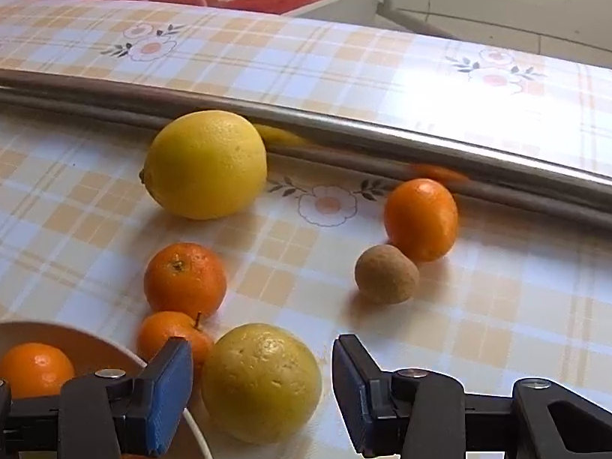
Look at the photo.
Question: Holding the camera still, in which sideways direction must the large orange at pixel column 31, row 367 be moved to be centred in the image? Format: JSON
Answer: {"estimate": "right"}

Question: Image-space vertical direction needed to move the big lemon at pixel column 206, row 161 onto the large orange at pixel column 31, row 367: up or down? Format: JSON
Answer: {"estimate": "down"}

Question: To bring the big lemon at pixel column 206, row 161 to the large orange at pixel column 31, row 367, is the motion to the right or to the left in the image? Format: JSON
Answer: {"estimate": "left"}

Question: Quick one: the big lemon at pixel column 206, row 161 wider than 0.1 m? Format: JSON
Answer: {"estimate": false}

